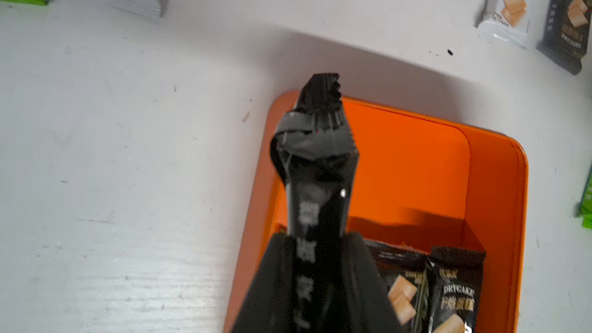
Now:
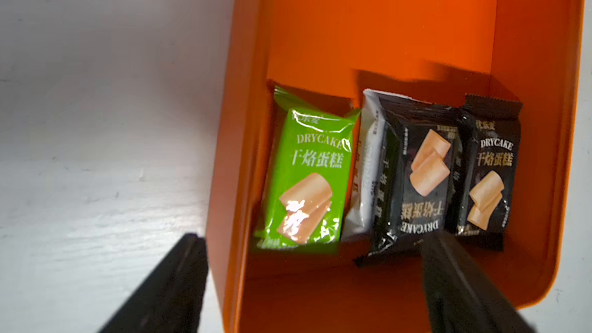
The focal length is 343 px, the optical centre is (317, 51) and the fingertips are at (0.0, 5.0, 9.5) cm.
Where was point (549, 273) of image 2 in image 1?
out of view
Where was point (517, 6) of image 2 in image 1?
[484, 167]
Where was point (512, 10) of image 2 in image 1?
[481, 170]
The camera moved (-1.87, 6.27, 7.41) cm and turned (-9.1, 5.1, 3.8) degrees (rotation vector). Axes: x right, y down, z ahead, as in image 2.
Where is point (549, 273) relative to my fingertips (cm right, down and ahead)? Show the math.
Match in image 1: out of view, so can't triangulate
Depth ≈ 19.3 cm
Right of the camera ≈ 13.1 cm
Down from the camera ≈ 11.7 cm
From the fingertips = (right, down, depth) − fingertips = (13.1, 11.7, 19.3) − (0.0, 5.0, 9.5) = (13.1, 6.7, 9.8) cm
Would closing now pinch that exact spot? no
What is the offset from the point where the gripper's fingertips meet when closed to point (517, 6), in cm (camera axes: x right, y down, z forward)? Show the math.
Match in image 1: (484, 167)
Lens distortion: small, but non-square pixels can throw off triangulation
Depth ≈ 23.1 cm
Right of the camera ≈ 13.5 cm
Down from the camera ≈ -2.8 cm
From the fingertips = (right, down, depth) − fingertips = (13.5, -2.8, 23.1) − (0.0, 5.0, 9.5) = (13.5, -7.8, 13.6) cm
Would closing now pinch that exact spot? no
